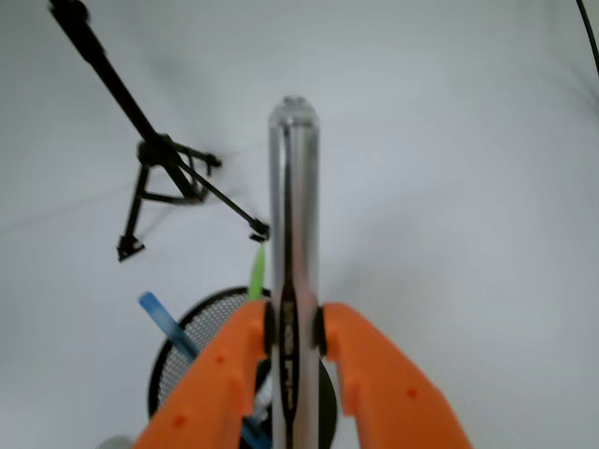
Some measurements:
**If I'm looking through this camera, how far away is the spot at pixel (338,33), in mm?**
About 375 mm.

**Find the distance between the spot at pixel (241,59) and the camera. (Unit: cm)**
About 37.0 cm.

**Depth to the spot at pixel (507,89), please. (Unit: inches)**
About 16.1 in.

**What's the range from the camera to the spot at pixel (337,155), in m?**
About 0.402 m.

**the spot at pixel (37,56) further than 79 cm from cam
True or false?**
False.

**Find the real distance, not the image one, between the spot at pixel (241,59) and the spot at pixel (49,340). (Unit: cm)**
About 36.6 cm.

